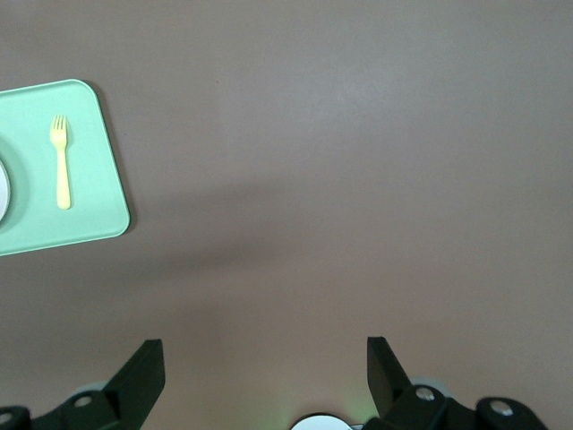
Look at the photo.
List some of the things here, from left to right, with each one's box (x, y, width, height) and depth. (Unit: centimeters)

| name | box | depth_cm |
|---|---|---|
| mint green tray | [0, 80, 130, 175] | 60.6 |
| white plate | [0, 161, 10, 58] | 58.8 |
| yellow fork | [50, 115, 21, 95] | 56.9 |

